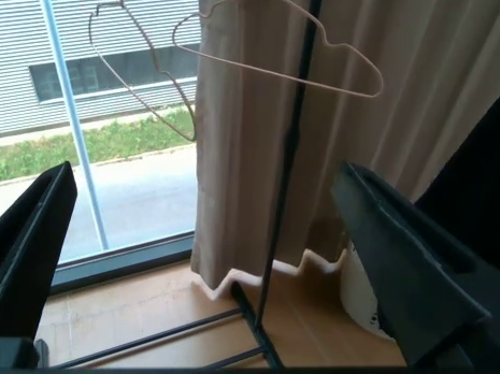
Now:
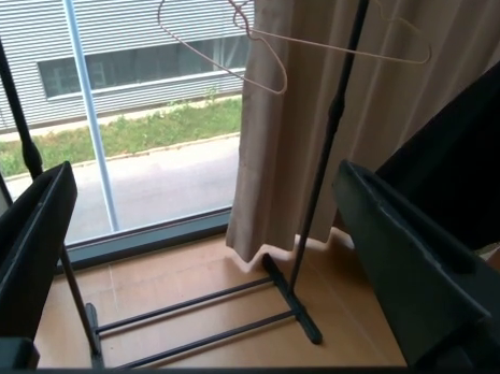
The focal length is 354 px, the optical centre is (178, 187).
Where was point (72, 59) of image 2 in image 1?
[54, 64]
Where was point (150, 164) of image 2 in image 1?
[143, 169]
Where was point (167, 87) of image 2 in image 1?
[160, 90]
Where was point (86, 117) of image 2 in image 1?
[72, 123]
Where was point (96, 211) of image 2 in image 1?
[87, 218]
